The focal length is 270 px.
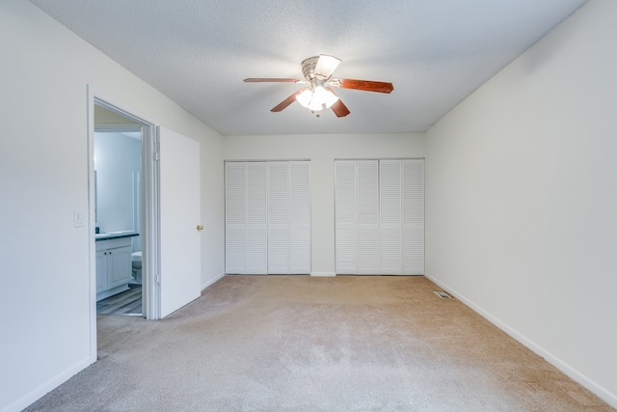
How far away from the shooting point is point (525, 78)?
2.20m

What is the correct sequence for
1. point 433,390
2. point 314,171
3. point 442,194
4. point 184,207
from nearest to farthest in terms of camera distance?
point 433,390
point 184,207
point 442,194
point 314,171

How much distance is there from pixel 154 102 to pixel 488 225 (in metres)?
3.64

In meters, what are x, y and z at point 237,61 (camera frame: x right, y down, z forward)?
(-0.59, -1.20, 2.26)

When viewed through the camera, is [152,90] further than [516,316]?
Yes

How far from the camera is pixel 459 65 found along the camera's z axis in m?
2.36

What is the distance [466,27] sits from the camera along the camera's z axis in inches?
73.0

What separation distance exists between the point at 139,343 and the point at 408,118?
3982 mm

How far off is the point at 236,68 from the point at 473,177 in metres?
2.69

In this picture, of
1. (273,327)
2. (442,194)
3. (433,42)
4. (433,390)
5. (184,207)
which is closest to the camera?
(433,390)

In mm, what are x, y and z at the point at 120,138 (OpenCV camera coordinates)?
(-3054, -1093, 4395)

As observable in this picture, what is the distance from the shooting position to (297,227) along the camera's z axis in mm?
4609

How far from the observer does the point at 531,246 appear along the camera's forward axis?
2.15 metres

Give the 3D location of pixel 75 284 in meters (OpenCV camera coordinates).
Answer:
(-1.63, 0.55, 1.89)

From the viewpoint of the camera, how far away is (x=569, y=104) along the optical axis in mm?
1817

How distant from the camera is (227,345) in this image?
7.48 ft

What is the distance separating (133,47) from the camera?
6.86 feet

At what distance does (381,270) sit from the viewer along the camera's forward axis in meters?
4.54

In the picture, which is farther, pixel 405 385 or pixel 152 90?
pixel 152 90

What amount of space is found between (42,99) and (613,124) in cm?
339

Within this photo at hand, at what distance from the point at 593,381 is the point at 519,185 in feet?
4.58

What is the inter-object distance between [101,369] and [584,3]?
4.02 metres
